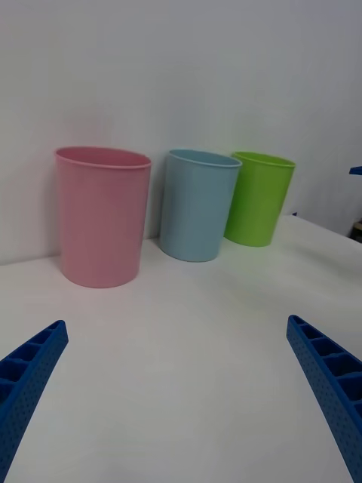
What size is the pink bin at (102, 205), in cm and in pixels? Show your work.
Physical span ≈ 25.4 cm
Edge pixels: (102, 148), (102, 287)
Span in pixels = 287 - 148 = 139 px
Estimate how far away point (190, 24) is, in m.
0.55
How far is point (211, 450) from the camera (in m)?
0.30
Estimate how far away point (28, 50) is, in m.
0.43
